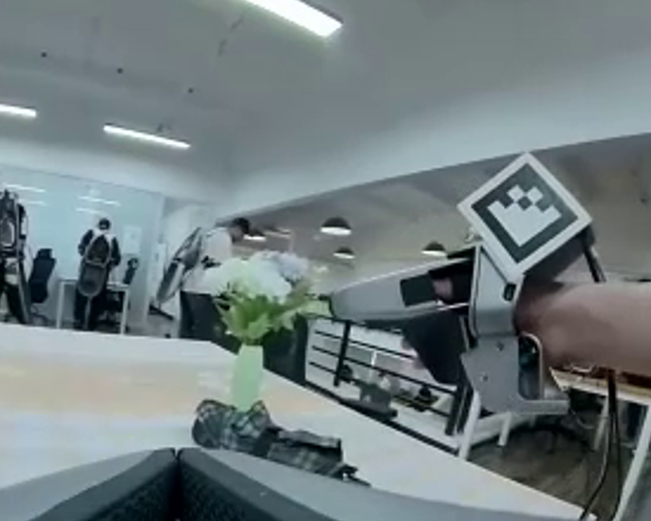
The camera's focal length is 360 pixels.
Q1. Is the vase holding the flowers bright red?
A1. No, it's light green.

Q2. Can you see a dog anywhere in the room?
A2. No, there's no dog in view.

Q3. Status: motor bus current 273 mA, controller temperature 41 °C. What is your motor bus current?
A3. 273 mA

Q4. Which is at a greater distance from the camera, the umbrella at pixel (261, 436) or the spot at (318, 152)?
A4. Comparing the umbrella at pixel (261, 436) with the spot at (318, 152), the object at greater depth is the spot at (318, 152).

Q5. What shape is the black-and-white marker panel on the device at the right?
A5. Square, tilted like a diamond.

